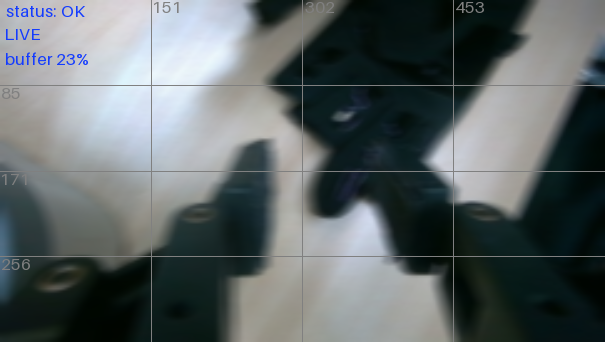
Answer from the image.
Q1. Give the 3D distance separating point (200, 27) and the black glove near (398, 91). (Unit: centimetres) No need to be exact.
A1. Approximately 12 cm.

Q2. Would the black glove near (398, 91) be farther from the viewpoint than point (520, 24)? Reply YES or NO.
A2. NO.

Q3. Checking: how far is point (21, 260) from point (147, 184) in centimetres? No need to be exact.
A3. Approximately 9 cm.

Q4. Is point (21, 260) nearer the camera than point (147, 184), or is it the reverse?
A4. Point (21, 260).

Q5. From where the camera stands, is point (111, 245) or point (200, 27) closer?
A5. Point (111, 245).

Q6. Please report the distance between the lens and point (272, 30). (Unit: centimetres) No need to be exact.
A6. Approximately 19 cm.

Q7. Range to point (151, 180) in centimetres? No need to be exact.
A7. Approximately 16 cm.

